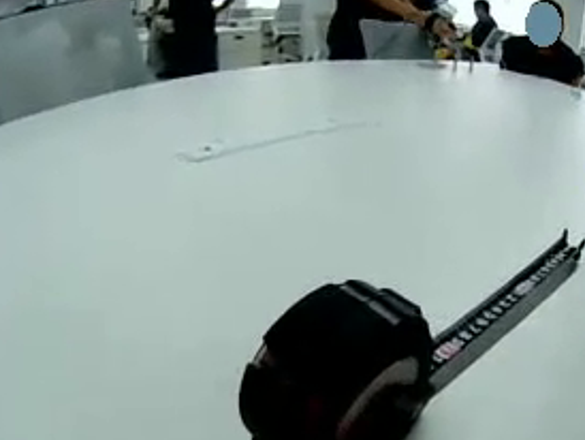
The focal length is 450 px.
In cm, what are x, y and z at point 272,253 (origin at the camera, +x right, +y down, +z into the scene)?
(-1.6, 2.6, 35.7)

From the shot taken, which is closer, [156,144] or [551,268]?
[551,268]

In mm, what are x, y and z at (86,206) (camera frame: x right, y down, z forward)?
(-216, -22, 444)

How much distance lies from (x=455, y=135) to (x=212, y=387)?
0.60 meters

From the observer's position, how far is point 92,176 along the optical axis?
0.52 m

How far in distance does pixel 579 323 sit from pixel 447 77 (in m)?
1.16

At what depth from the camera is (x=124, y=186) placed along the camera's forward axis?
0.49m

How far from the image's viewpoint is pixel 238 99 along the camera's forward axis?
34.01 inches

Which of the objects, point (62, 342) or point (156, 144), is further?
point (156, 144)

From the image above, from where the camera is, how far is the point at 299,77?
1097 mm

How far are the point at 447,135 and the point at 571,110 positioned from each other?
0.73 metres

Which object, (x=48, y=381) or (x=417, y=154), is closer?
(x=48, y=381)

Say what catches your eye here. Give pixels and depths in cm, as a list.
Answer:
- case (336, 389): 14.6 cm

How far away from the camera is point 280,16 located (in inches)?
216.66

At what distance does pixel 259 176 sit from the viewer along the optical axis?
500mm

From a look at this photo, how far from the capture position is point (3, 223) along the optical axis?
1.384 ft

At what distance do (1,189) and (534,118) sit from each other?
3.366 ft

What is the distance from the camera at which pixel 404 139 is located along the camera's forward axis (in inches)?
25.35
